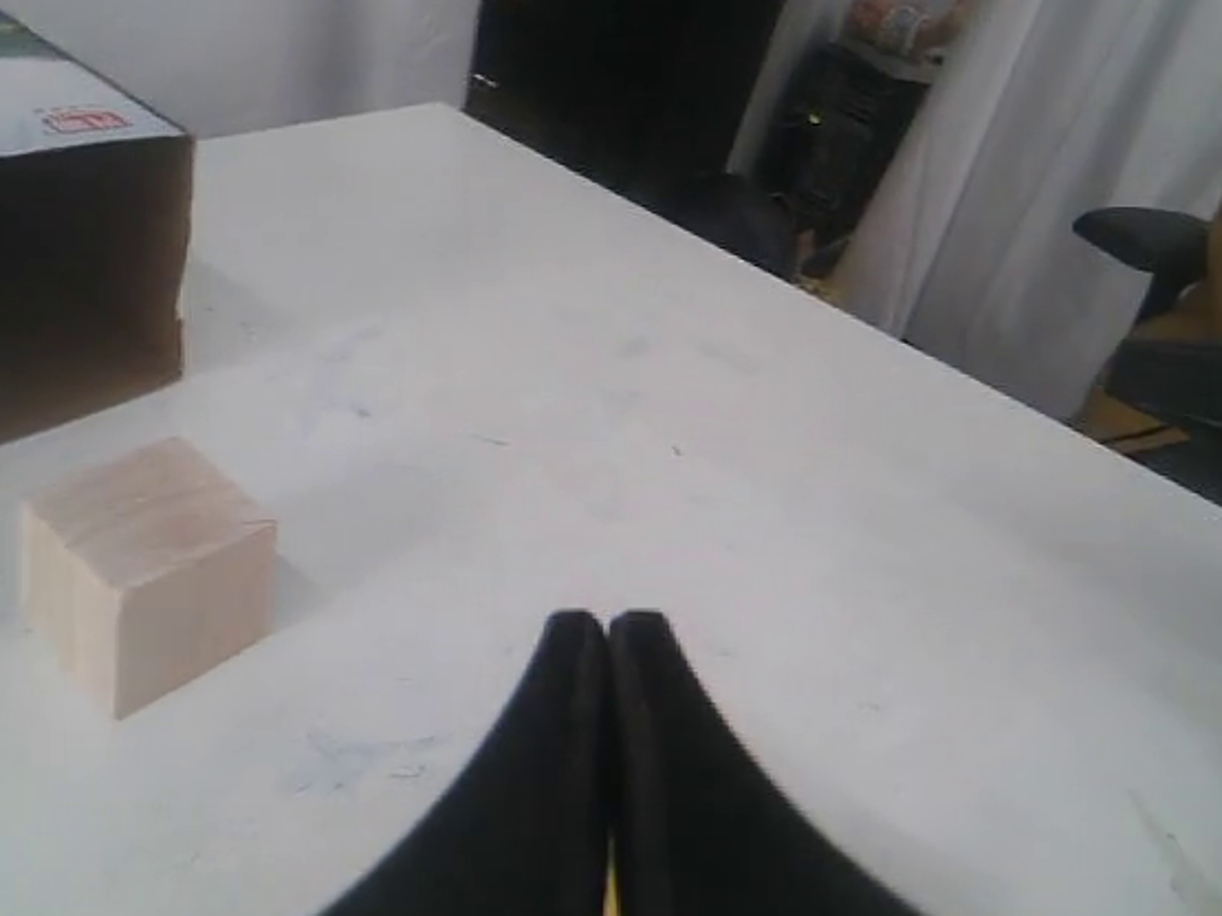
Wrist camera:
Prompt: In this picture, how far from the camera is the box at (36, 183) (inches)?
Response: Roughly 17.2 in.

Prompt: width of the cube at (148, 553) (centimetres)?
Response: Roughly 8.9 cm.

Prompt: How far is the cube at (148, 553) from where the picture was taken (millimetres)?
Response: Roughly 361 mm.

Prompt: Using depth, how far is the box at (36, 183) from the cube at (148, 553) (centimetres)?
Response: Roughly 17.3 cm.

